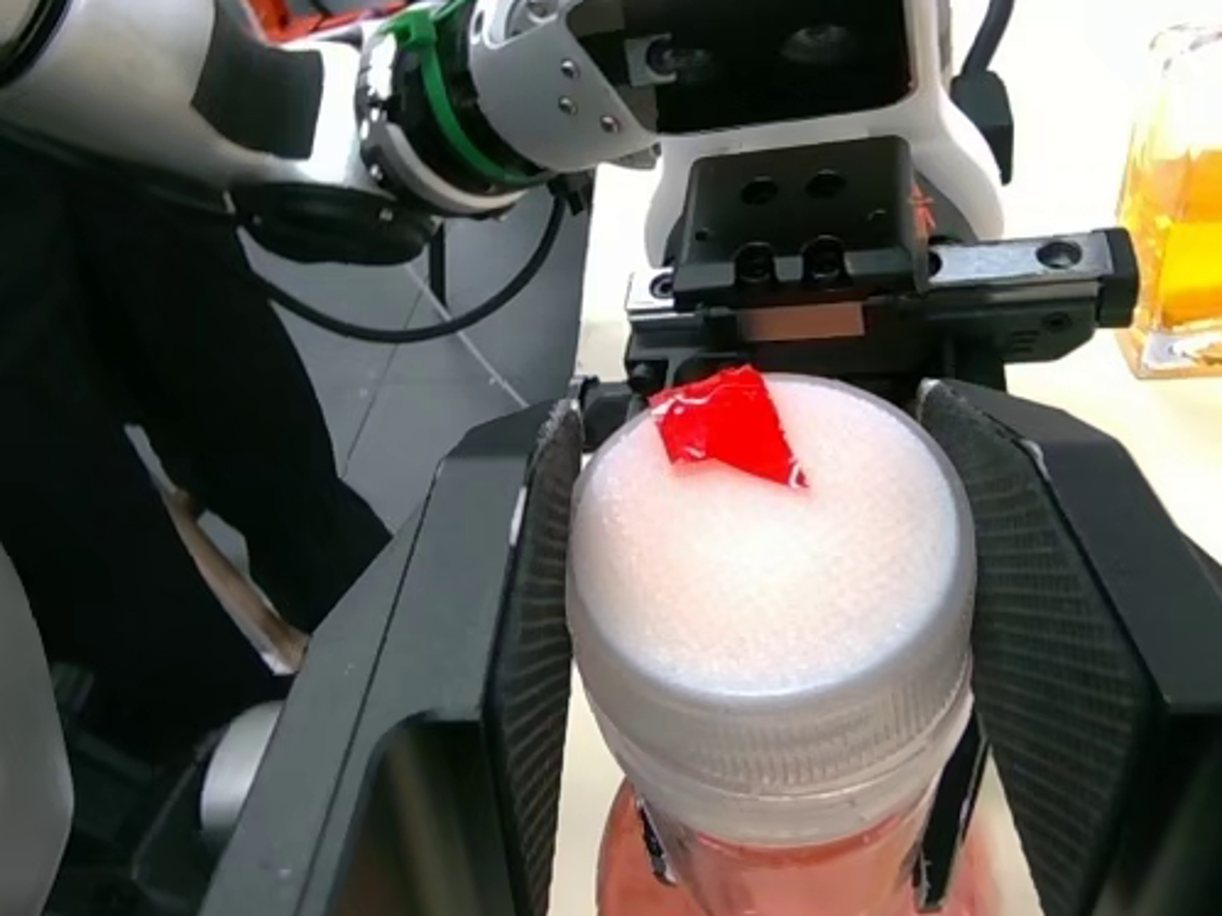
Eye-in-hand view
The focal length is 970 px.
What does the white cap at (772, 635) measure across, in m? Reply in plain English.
The real width of the white cap at (772, 635) is roughly 0.034 m.
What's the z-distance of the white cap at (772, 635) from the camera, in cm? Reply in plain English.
The white cap at (772, 635) appears at a camera distance of 7.7 cm.
